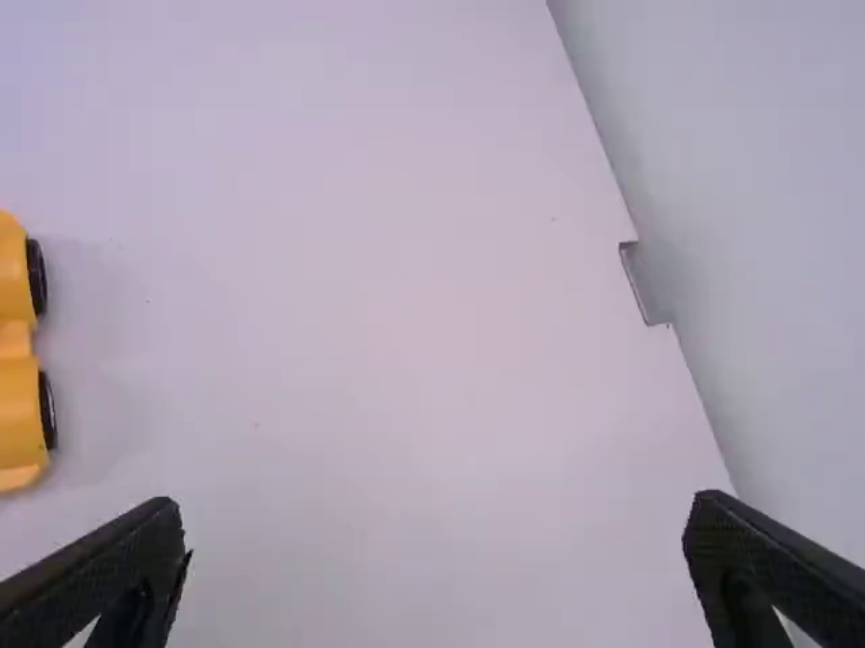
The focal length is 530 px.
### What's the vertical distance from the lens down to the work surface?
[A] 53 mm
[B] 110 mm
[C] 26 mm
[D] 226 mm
D

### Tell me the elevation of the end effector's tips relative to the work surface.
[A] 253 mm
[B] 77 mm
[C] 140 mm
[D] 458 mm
C

